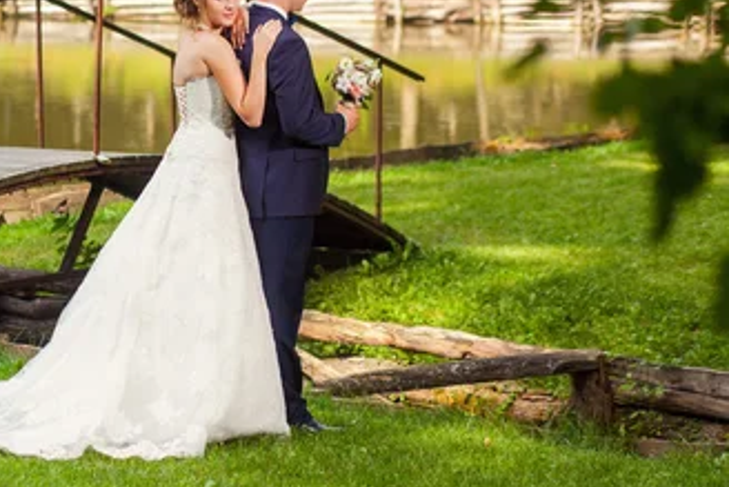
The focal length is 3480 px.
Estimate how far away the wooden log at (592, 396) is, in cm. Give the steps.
Opposite edges: (597, 357), (609, 425)
Physical size ≈ 30.8 cm
Apparent size = √((609 − 597)² + (425 − 357)²) = 69 px
Depth = focal length × physical size / apparent size = 3480 × 30.8 / 69 = 1553.4 cm
